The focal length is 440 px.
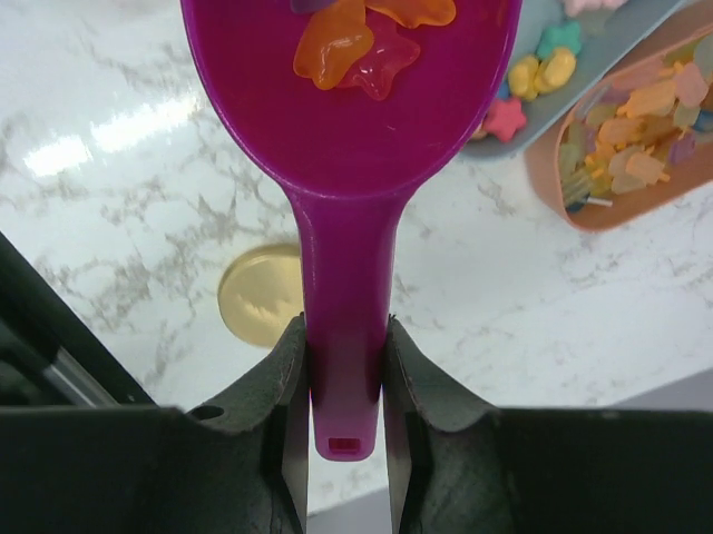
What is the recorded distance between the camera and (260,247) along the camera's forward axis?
0.29 m

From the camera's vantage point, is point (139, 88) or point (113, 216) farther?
point (113, 216)

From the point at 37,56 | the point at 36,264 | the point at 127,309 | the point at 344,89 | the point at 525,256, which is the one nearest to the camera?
the point at 344,89

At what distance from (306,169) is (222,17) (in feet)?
0.10

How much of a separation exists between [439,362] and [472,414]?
0.33 meters

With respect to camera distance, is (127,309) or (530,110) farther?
(127,309)

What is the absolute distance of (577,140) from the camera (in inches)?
10.47

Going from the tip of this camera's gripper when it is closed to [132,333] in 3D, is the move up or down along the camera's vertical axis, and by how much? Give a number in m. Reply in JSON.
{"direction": "down", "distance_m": 0.025}

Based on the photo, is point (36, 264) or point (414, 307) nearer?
point (36, 264)

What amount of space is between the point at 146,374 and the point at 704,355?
56.0 cm

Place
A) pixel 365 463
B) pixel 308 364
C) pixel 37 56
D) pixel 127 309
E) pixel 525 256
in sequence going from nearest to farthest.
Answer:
pixel 308 364 → pixel 37 56 → pixel 127 309 → pixel 525 256 → pixel 365 463

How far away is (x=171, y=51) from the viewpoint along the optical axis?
217 mm

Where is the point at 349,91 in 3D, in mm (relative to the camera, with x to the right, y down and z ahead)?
(-1, -35, 85)

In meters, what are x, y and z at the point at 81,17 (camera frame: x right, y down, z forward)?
(-0.128, -0.118, 0.202)

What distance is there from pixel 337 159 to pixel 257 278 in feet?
0.70

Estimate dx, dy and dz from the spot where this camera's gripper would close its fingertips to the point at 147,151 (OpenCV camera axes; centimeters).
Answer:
(-11.3, -8.6, 9.2)

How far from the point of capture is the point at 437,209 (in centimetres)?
30.0

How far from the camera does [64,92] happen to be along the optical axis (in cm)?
21.8

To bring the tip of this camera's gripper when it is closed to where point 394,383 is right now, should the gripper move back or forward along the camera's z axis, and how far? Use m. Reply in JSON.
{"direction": "back", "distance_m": 0.051}

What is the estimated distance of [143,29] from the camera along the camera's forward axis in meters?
0.21

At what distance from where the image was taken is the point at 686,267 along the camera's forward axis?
38.6 centimetres

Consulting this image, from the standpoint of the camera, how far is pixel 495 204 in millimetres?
307

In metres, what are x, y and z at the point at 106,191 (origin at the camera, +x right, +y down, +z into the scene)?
(-0.143, -0.044, 0.249)

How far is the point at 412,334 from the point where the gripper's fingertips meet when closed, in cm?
22.1

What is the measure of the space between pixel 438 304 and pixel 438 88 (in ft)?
0.91

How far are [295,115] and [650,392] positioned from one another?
22.66 inches

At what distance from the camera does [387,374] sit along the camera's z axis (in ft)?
0.38
